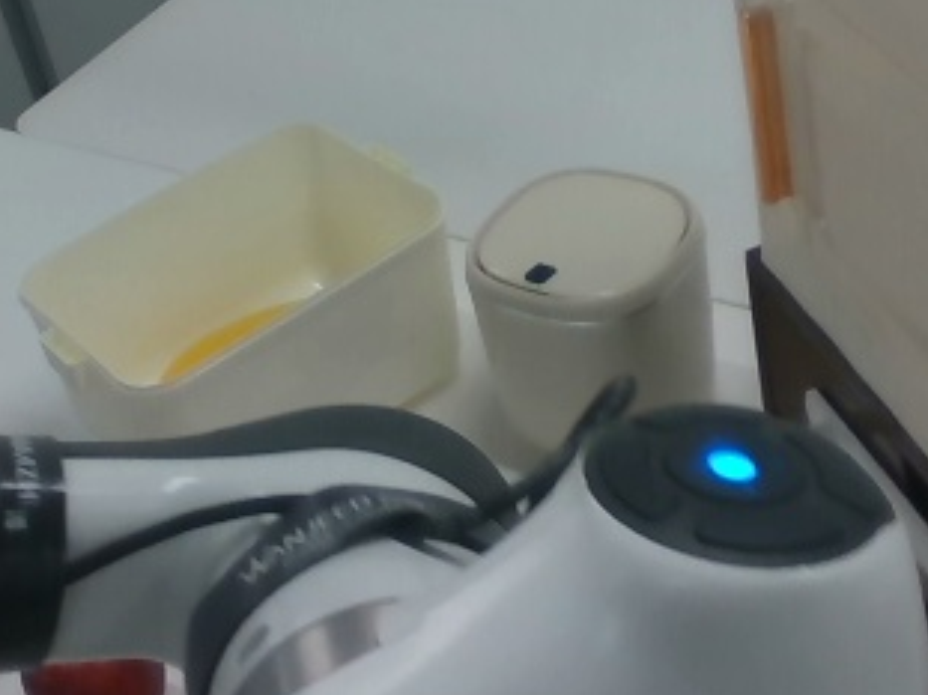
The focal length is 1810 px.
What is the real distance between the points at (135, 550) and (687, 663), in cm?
16.5
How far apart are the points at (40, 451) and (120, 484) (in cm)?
2.6
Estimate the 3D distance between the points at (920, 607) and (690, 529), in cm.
6.4
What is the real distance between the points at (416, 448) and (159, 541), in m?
0.08
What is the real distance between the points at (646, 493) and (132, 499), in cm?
15.3
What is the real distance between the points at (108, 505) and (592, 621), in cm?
14.9
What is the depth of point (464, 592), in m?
0.43
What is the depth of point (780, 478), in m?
0.42
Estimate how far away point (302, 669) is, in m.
0.43
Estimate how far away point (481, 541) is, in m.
0.48
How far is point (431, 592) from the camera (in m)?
0.45
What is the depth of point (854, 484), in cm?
42.1
